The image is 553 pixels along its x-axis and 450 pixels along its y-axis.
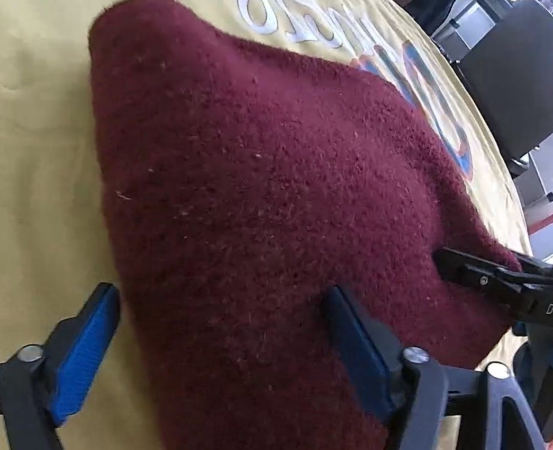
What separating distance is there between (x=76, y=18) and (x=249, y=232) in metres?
0.204

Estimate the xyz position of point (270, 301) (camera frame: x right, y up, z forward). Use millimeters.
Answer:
(-2, -27, 115)

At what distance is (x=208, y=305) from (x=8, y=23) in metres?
0.234

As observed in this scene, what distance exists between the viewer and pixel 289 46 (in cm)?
26.7

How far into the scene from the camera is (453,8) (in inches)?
52.26

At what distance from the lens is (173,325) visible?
0.369 ft

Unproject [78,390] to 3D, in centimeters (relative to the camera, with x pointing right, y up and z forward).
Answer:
(-5.0, -4.6, 6.7)

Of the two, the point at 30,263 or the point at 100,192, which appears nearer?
the point at 30,263

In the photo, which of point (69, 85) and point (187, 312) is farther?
point (69, 85)

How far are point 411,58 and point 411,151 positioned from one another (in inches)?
13.14

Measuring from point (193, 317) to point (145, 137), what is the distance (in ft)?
0.239

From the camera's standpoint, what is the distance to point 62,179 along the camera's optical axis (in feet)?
0.425

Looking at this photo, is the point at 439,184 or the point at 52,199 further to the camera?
the point at 439,184

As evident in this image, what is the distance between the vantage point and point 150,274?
0.114 metres

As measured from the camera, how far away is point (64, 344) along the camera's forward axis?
68 mm

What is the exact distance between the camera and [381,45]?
1.253 ft

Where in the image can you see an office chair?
[531,81]

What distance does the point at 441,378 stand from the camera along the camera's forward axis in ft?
0.226
